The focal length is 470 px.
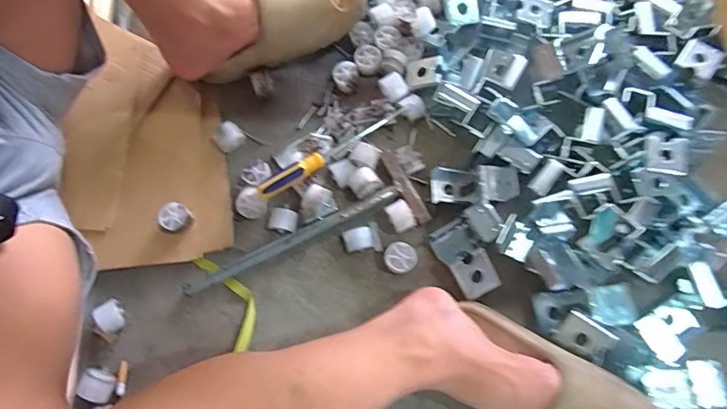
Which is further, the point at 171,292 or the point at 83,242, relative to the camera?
the point at 171,292

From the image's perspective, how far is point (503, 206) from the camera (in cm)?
56.0

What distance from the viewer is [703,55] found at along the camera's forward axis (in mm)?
605

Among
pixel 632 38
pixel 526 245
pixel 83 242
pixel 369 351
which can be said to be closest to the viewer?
pixel 369 351

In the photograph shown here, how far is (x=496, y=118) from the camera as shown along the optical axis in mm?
581

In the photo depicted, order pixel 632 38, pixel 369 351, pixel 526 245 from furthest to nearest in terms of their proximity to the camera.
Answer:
1. pixel 632 38
2. pixel 526 245
3. pixel 369 351

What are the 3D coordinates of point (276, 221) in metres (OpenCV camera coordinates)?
(-0.108, 0.021, 0.584)

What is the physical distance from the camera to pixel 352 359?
1.331 ft

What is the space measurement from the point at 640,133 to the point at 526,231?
20.0 cm

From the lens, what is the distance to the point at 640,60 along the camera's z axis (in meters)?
0.606

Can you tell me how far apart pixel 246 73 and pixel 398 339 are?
0.421 metres

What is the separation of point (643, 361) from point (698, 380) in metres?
0.057

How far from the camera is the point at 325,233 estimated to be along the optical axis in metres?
0.593

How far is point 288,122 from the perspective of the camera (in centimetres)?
64.6

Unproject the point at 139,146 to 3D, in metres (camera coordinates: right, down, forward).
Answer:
(-0.290, -0.075, 0.611)

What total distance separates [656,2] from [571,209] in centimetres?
32.9

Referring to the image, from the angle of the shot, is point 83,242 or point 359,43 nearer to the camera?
point 83,242

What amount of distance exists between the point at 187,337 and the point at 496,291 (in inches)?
14.76

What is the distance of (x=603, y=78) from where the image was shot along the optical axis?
59.8cm

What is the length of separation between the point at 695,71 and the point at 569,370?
435 millimetres

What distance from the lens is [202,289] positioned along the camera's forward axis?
0.577m

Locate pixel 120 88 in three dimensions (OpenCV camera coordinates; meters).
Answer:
(-0.323, -0.154, 0.627)

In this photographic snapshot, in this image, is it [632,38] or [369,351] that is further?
[632,38]
